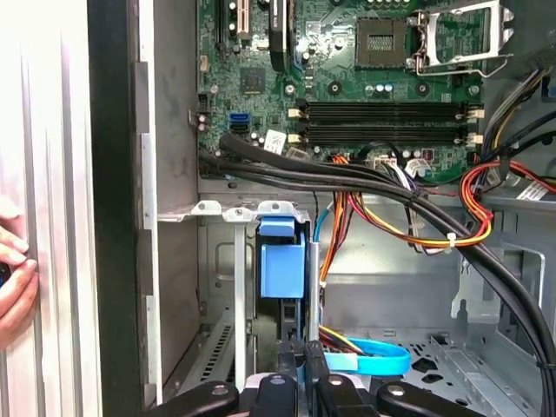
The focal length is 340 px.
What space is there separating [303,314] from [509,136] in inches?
9.91

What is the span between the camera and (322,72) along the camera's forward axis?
0.298 meters

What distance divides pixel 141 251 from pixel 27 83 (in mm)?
281

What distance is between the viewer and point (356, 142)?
0.297 m

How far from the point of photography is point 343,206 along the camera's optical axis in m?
0.253

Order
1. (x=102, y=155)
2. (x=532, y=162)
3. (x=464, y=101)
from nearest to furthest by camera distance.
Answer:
(x=102, y=155), (x=464, y=101), (x=532, y=162)

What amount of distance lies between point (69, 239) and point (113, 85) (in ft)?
0.822

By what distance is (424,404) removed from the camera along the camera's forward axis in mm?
98

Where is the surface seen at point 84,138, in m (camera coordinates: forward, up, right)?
(0.333, 0.072, -0.189)

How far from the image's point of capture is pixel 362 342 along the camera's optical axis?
0.220 metres

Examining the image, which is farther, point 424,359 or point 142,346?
point 424,359

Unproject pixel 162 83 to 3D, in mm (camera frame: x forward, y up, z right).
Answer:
(233, 87, -79)

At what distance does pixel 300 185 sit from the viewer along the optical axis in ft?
0.773

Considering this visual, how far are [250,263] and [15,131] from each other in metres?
0.307

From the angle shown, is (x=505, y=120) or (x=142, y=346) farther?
(x=505, y=120)

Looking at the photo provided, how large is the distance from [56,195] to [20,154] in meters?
0.053

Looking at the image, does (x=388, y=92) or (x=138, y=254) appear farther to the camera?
(x=388, y=92)

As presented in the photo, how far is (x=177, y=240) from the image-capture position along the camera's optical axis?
0.270 m

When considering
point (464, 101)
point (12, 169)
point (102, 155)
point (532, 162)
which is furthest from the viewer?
point (12, 169)

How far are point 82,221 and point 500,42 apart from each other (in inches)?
15.90

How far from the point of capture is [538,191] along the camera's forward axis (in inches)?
10.27

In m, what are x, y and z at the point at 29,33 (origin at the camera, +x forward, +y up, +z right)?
(0.324, 0.170, -0.236)

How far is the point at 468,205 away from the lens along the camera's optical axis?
260 mm
